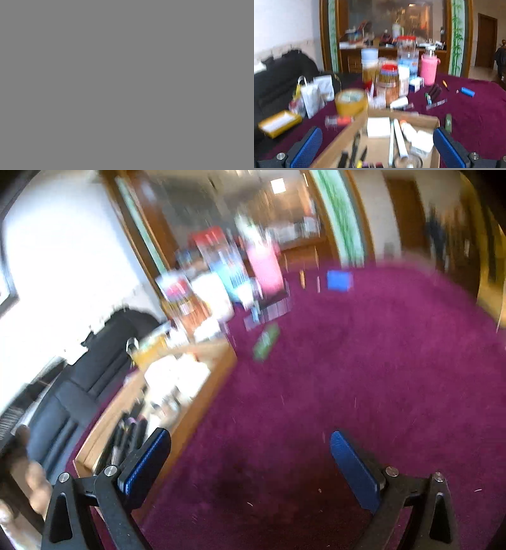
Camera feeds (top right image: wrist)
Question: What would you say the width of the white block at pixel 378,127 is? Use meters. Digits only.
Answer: 0.058

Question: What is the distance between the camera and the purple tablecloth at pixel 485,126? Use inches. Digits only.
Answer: 11.9

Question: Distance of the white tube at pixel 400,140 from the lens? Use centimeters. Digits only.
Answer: 26.0

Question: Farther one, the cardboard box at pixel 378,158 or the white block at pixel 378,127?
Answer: white block

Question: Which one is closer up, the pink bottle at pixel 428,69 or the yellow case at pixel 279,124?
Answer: pink bottle

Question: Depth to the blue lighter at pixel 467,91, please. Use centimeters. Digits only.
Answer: 50.2

